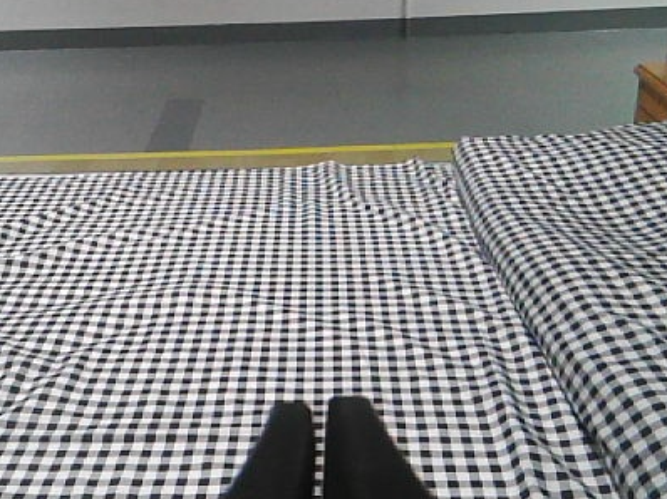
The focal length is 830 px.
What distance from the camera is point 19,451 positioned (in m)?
0.81

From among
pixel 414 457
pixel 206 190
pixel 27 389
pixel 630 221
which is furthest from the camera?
pixel 206 190

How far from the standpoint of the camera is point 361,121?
3.44 meters

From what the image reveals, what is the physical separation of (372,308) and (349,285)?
6.5cm

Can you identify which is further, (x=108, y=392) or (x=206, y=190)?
(x=206, y=190)

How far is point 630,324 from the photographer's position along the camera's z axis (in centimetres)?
85.5

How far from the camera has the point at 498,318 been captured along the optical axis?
100.8 centimetres

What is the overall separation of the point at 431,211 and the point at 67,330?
1.899 feet

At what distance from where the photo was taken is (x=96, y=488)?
2.491ft

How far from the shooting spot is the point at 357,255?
1.17m

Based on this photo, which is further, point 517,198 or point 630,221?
point 517,198

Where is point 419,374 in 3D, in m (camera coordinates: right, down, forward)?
(0.094, 0.137, 0.910)

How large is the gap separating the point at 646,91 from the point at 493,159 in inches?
35.45

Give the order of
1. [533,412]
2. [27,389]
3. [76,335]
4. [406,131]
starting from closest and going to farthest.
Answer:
1. [533,412]
2. [27,389]
3. [76,335]
4. [406,131]

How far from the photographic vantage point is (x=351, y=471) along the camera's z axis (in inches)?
3.72

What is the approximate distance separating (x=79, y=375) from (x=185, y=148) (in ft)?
7.70

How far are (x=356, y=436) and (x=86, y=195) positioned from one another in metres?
1.37

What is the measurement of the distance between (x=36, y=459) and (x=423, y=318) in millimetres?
465

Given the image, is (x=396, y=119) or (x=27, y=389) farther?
(x=396, y=119)

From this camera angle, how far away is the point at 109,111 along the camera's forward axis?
3676mm

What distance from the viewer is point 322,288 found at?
1.09m

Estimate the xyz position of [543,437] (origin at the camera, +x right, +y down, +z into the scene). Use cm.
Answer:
(20.2, 18.2, 80.8)

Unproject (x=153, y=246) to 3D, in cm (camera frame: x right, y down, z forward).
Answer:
(-26.4, -0.3, 121.2)
